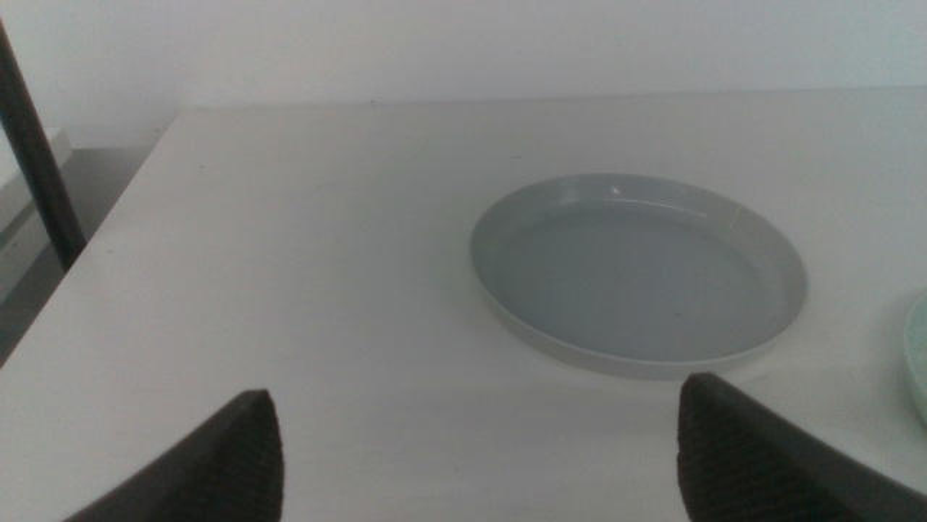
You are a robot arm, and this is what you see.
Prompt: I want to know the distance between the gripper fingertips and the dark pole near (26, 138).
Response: About 37.1 cm

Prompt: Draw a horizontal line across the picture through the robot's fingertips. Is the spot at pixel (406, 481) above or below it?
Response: Below

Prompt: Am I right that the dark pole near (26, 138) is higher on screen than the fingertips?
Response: Yes

